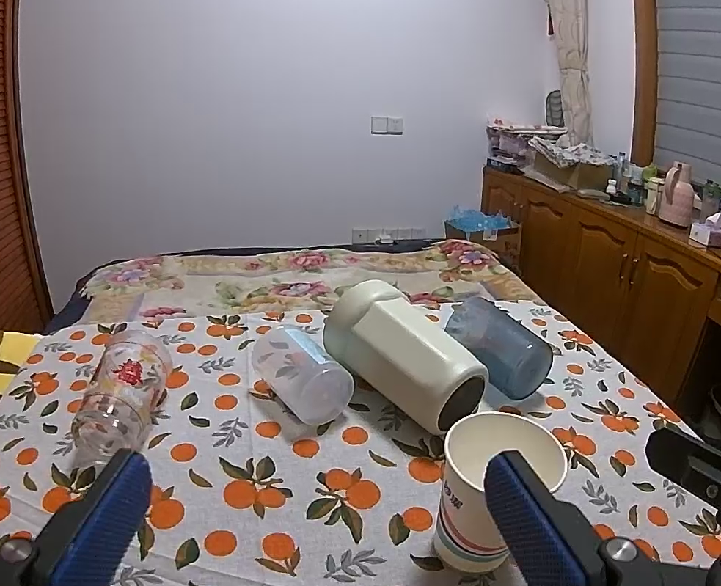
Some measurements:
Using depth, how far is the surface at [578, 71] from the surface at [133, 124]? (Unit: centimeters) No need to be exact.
227 cm

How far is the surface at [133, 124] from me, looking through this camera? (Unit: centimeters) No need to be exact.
191 cm

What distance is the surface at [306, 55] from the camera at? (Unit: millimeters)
2012 mm

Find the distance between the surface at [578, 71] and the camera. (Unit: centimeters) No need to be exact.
197 cm

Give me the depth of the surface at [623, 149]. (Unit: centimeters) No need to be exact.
190 cm

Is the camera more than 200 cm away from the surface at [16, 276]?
No

